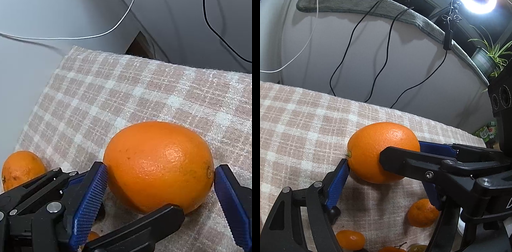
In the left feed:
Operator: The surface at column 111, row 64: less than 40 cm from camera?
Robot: yes
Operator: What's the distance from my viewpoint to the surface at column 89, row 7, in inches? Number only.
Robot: 14.5
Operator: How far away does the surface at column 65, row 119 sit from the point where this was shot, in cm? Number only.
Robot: 27.8
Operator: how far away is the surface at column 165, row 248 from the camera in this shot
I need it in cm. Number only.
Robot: 14.2
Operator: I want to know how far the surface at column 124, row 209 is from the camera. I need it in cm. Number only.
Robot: 17.6
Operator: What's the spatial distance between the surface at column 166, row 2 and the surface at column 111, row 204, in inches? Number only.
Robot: 14.3
